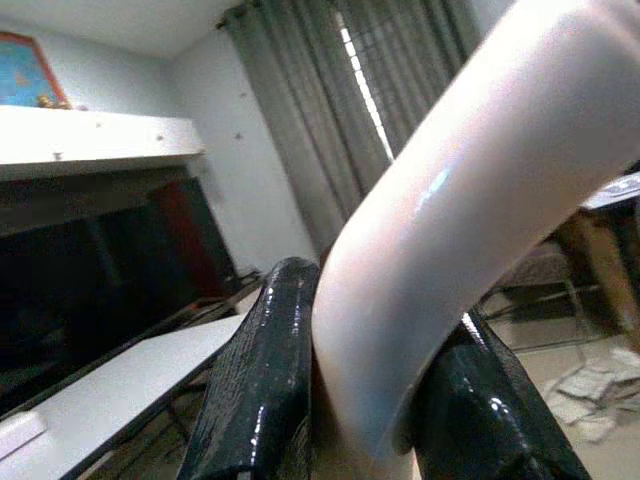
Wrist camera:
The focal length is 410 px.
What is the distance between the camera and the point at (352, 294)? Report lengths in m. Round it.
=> 0.06 m
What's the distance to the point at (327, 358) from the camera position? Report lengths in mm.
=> 63 mm
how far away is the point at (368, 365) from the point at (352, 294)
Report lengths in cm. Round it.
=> 1 cm
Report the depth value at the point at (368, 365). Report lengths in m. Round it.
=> 0.06 m
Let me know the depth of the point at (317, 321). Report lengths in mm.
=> 65 mm
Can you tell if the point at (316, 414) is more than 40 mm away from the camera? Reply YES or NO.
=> YES
